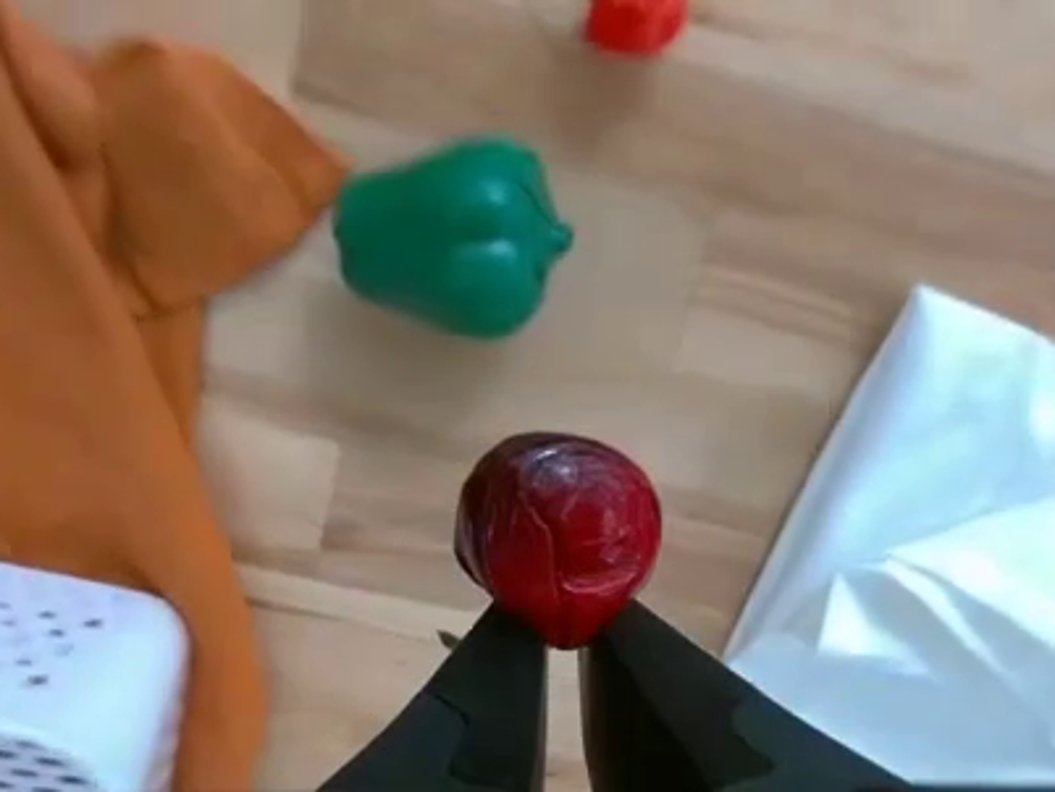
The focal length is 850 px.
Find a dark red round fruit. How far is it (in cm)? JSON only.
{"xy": [557, 533], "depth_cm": 9.2}
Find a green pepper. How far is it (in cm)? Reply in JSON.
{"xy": [452, 237], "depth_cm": 19.5}
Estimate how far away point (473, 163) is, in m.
0.196
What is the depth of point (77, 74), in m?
0.203
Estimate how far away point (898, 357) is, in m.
0.235
